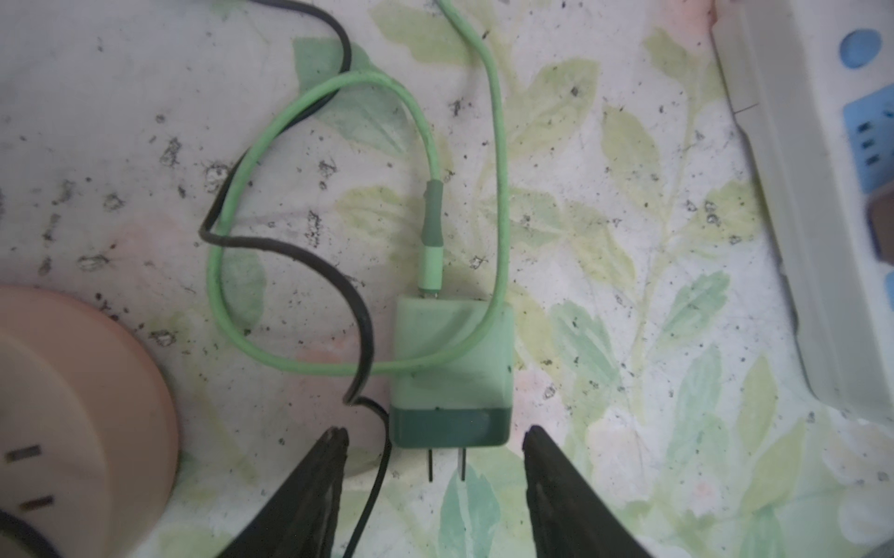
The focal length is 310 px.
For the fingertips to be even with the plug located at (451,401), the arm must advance 1.3 centimetres.
